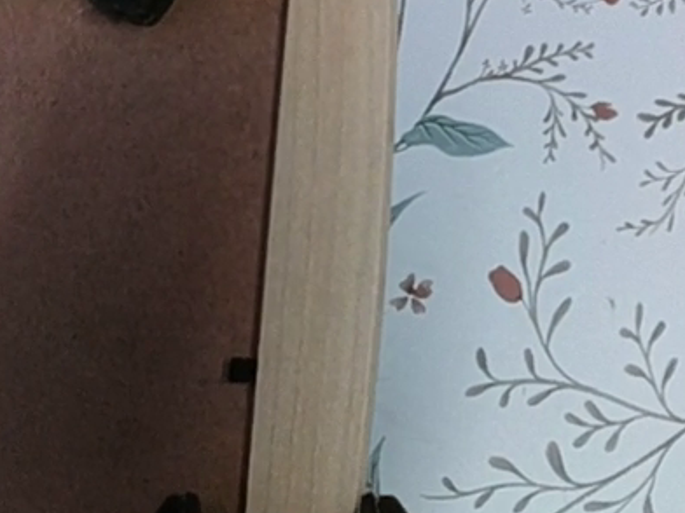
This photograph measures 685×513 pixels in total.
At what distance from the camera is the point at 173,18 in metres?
0.10

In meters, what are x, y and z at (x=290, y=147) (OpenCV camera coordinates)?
(-0.008, -0.018, 0.097)

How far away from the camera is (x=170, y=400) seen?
97 mm

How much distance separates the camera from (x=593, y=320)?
0.15 metres

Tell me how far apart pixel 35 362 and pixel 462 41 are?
145 millimetres

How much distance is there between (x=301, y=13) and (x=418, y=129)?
74 millimetres

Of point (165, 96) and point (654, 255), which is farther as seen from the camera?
point (654, 255)

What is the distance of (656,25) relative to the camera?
16.7 cm

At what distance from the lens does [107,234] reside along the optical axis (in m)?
0.10

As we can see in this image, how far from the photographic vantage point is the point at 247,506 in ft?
0.30

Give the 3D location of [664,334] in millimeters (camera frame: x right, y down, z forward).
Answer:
(91, 23, 152)

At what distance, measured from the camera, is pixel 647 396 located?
14.9 centimetres

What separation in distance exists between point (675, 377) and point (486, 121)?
92 mm

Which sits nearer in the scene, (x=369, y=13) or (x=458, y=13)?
(x=369, y=13)

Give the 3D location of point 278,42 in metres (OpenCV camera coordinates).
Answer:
(-0.011, -0.038, 0.102)

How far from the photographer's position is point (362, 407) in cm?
9.2

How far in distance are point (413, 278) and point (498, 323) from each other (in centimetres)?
2.6

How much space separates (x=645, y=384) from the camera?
0.491 ft

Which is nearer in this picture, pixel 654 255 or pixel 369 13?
pixel 369 13

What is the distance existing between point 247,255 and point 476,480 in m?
0.09
